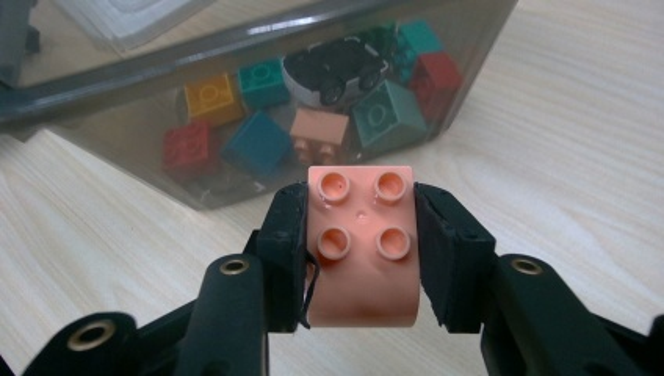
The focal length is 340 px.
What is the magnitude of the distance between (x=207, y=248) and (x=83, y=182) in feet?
0.38

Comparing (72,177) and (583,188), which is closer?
(583,188)

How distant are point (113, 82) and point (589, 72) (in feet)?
0.96

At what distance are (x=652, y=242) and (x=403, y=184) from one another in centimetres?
18.3

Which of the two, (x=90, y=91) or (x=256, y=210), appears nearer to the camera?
(x=90, y=91)

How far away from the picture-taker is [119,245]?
221mm

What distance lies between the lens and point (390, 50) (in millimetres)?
138

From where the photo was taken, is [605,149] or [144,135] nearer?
[144,135]

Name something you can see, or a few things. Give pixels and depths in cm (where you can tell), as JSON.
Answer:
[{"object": "salmon-pink four-stud brick", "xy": [360, 251], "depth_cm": 9.3}, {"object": "bin", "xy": [110, 133], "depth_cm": 13.2}, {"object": "small black-and-white toy car", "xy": [337, 66]}]

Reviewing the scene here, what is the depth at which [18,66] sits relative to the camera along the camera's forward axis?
0.14 m

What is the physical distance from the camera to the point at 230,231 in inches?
8.56

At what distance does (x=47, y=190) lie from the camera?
0.25m

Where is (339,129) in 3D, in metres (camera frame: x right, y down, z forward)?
(0.005, -0.031, 0.179)

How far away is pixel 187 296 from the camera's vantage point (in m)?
0.20

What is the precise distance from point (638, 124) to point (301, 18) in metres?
0.24

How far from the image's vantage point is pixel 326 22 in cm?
10.5

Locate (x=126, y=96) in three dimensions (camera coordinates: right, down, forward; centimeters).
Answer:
(-6.4, -2.9, 10.5)

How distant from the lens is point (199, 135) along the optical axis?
0.15 meters
